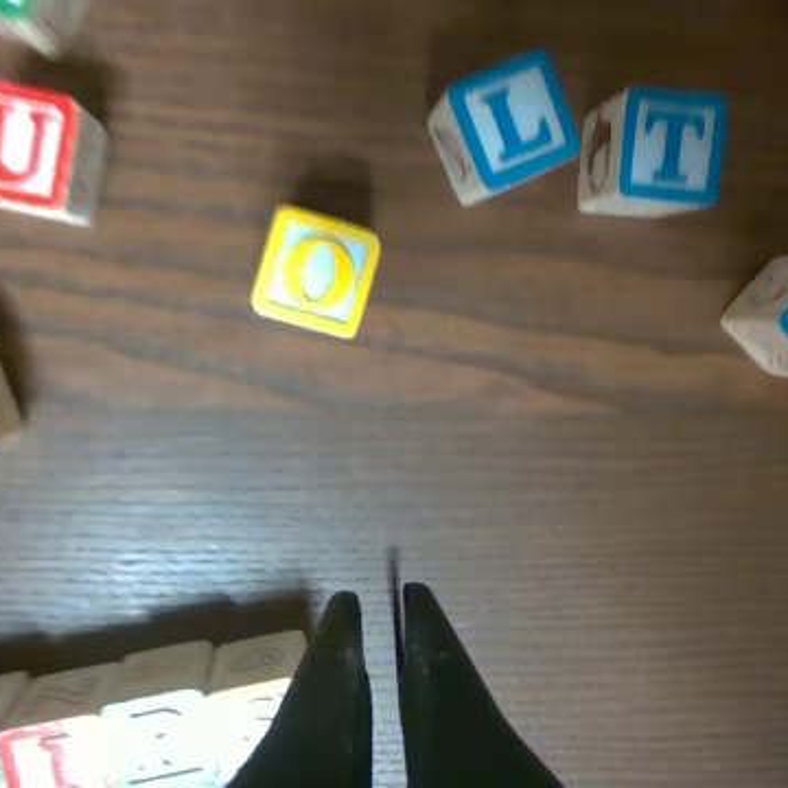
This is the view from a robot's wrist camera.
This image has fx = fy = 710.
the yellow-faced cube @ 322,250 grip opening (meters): 0.030
